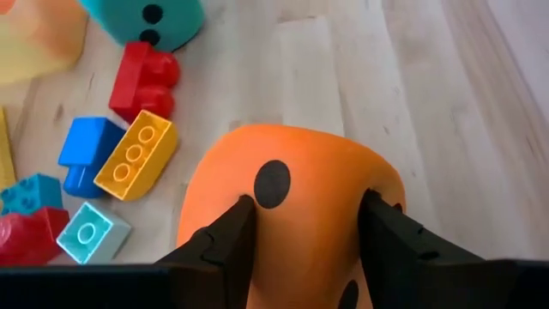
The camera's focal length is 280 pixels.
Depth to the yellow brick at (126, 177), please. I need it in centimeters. 19.1 cm from the camera.
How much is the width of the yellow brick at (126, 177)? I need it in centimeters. Looks like 3.4 cm.
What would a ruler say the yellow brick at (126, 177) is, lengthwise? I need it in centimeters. I make the yellow brick at (126, 177) about 6.3 cm.
